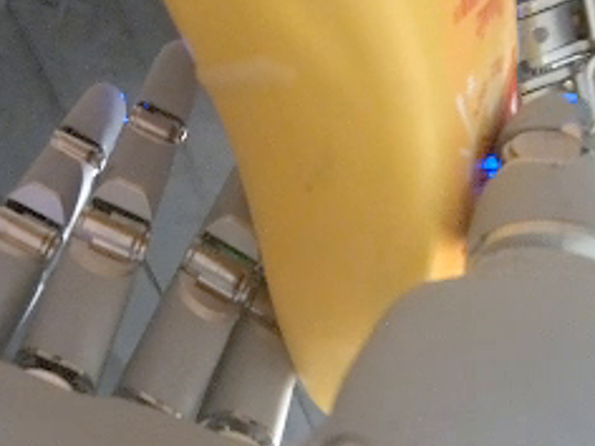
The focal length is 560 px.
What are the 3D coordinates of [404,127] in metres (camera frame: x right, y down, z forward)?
(0.015, -0.013, 0.089)

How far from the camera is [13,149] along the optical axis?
1.635ft

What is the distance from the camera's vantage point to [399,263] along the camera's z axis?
0.099 meters

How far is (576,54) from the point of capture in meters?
0.199

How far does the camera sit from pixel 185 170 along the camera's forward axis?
64.1 centimetres

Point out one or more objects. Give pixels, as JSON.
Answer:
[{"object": "bottle", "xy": [326, 76]}]

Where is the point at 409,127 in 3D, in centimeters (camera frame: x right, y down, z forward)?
(1.5, -1.3, 8.9)

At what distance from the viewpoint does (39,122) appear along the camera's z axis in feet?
1.682

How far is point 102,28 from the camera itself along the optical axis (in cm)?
54.7

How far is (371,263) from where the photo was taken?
0.100m

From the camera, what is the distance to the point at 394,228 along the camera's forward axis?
9.6 cm
